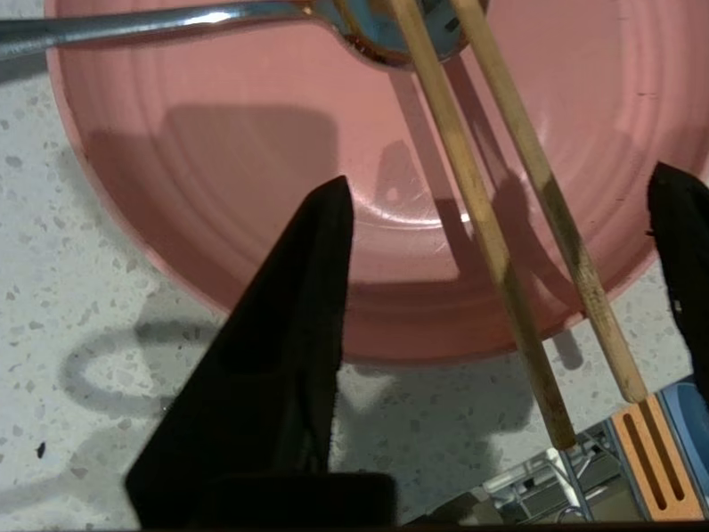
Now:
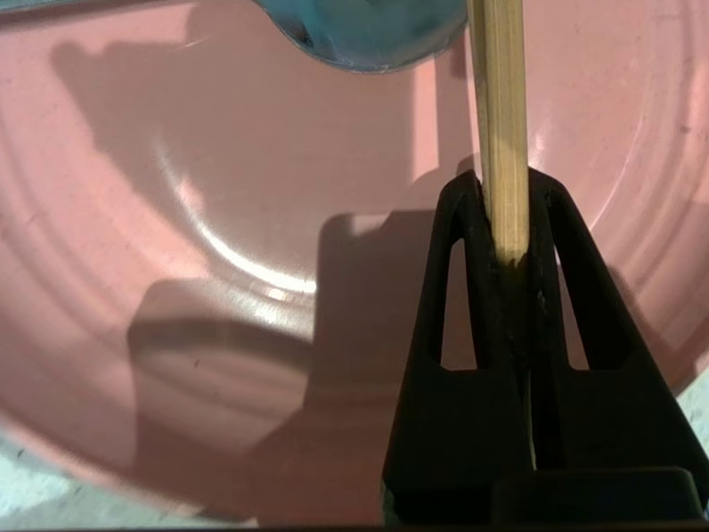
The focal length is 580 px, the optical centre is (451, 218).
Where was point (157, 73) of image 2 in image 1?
[272, 71]
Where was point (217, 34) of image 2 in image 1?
[313, 43]
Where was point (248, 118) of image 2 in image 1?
[336, 100]
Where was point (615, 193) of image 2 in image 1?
[597, 145]
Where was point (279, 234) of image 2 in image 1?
[360, 182]
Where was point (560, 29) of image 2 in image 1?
[551, 33]
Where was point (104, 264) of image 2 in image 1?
[238, 204]
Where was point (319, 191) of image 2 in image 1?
[387, 150]
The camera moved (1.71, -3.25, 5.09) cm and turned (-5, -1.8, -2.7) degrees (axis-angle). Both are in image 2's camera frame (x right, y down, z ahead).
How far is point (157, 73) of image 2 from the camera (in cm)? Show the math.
In image 1: (272, 71)
Lens distortion: small
With the camera's turn undone = (272, 71) rotated by (5, 1.8, 2.7) degrees = (296, 9)
Parallax in x = 296 - 157 = 139 px
Pixels from centre = 296 - 451 = -155 px
Depth = (focal length * move right - pixels from centre * move ahead) / parallax = (580 * 1.71 - (-155) * 5.09) / 139 = (991.8 - (-788.95)) / 139 = 1780.75 / 139 = 12.8 cm
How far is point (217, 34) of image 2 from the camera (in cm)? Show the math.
In image 1: (313, 43)
Lens distortion: small
With the camera's turn undone = (313, 43) rotated by (5, 1.8, 2.7) degrees = (338, -19)
Parallax in x = 338 - 217 = 121 px
Pixels from centre = 338 - 451 = -113 px
Depth = (focal length * move right - pixels from centre * move ahead) / parallax = (580 * 1.71 - (-113) * 5.09) / 121 = (991.8 - (-575.17)) / 121 = 1566.97 / 121 = 13.0 cm
